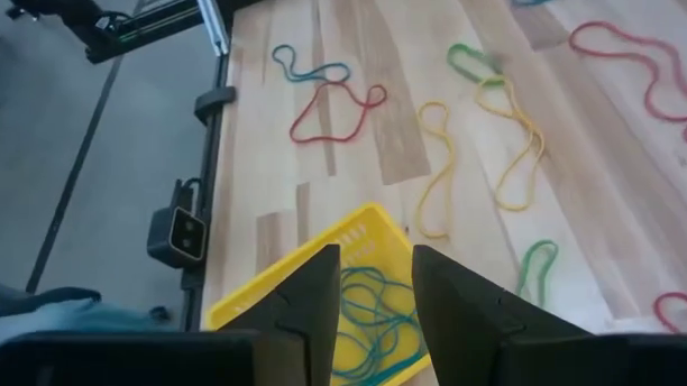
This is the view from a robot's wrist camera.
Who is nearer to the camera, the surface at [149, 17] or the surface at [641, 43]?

the surface at [641, 43]

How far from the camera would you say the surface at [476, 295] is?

approximately 7.2 cm

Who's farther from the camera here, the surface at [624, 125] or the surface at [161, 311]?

the surface at [161, 311]

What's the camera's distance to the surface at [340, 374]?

approximately 26.7 cm

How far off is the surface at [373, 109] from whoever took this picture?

approximately 39.6 cm

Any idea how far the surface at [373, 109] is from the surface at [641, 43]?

approximately 25.8 cm

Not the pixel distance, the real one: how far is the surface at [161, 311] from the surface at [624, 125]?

approximately 145.9 cm

